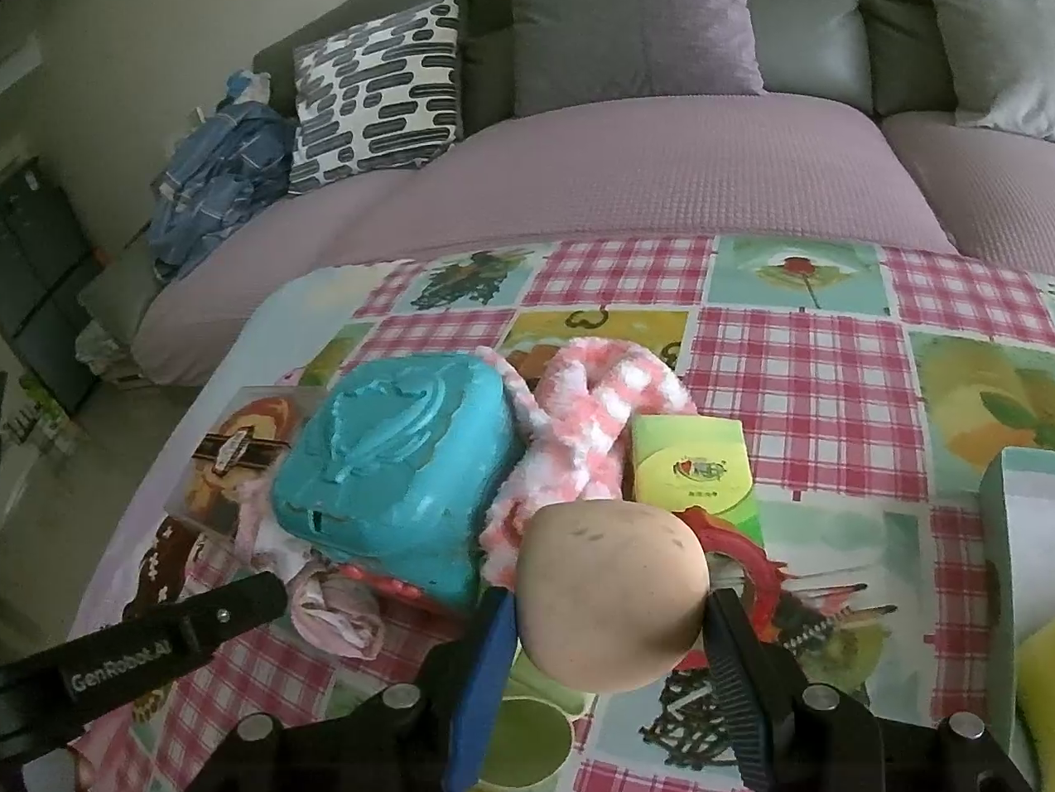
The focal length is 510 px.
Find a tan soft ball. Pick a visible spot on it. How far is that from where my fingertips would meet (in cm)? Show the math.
Where the fingertips would meet: at (609, 606), depth ≈ 12.9 cm
Tan soft ball: at (611, 578), depth ≈ 11.3 cm
Ahead = object depth - fingertip depth = 11.3 - 12.9 = -1.6 cm
Right of the fingertips ≈ 0.0 cm
Down from the fingertips ≈ -1.1 cm
Total distance = √(ahead² + right² + down²) = √((-1.6)² + 0.0² + (-1.1)²) = 1.9 cm
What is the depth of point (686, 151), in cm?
47.2
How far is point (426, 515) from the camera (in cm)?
14.2
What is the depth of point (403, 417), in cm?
15.5
